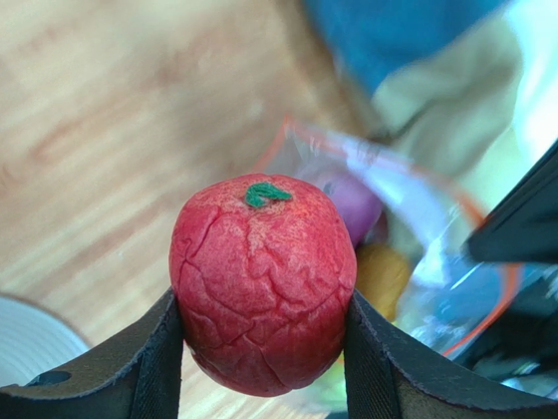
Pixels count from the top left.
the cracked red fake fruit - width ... 55 mm
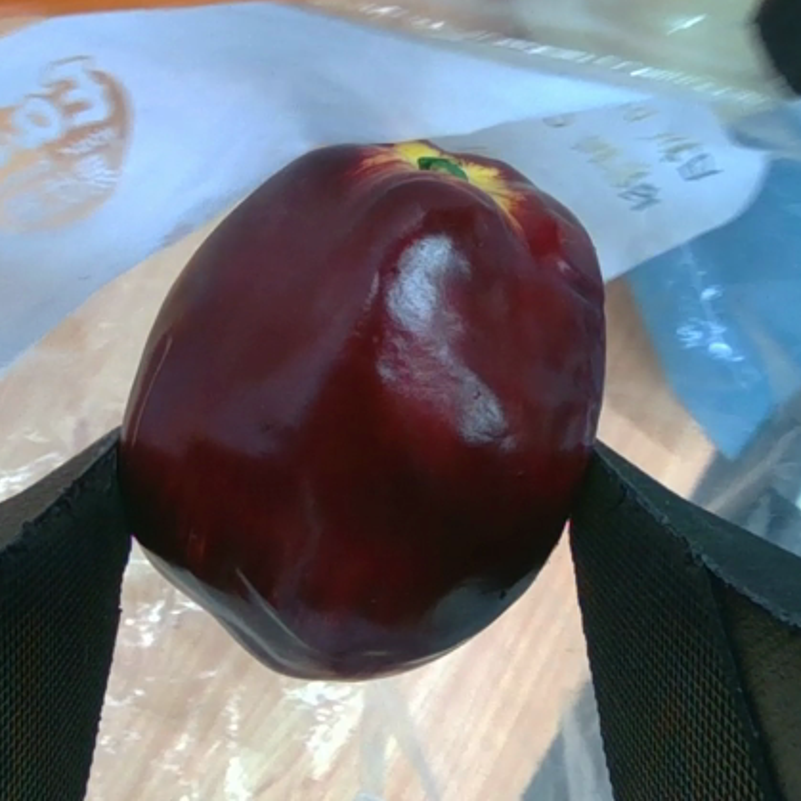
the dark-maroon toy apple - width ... 70 mm
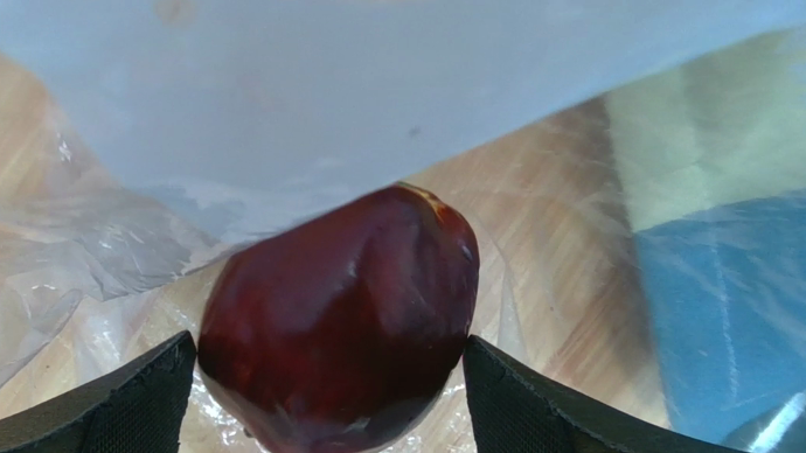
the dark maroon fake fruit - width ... 83 mm
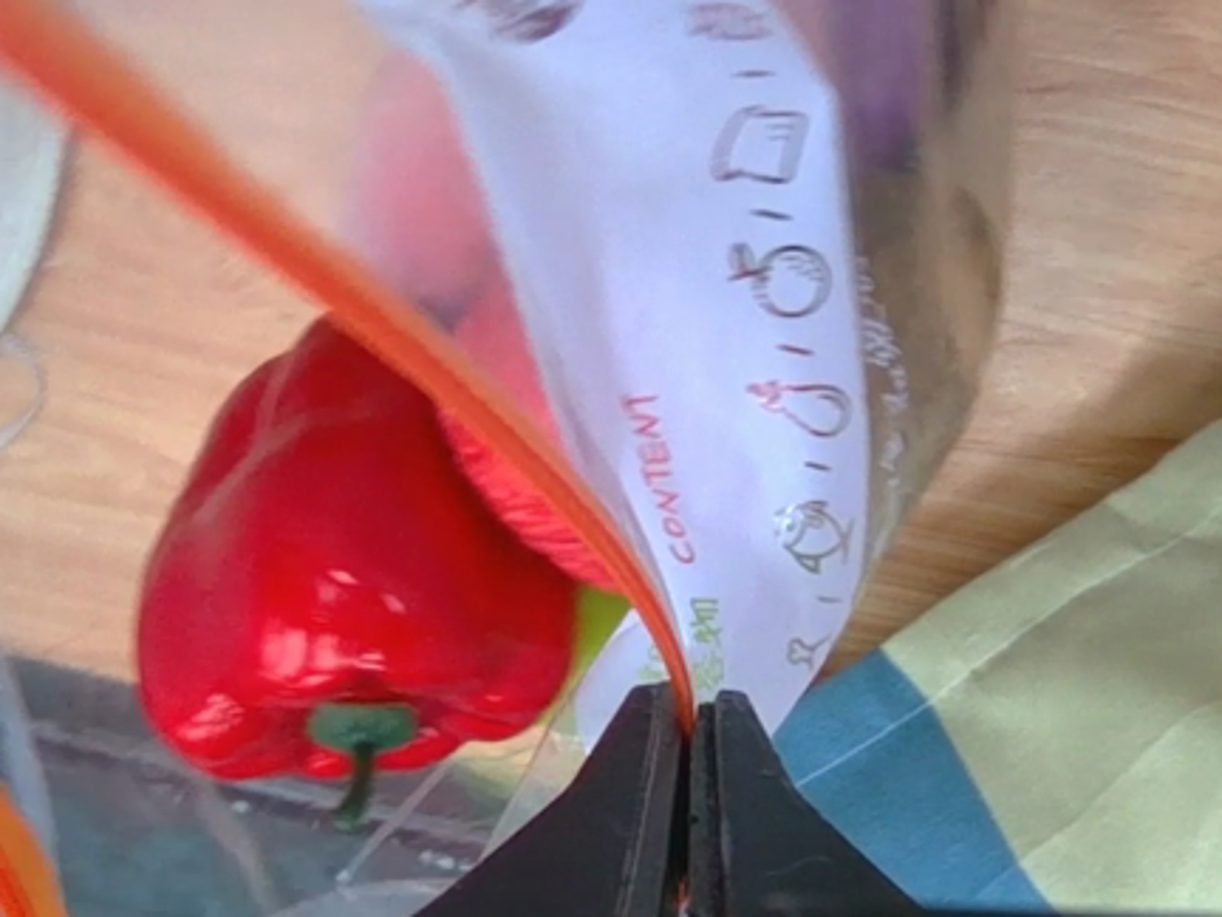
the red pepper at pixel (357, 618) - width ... 73 mm
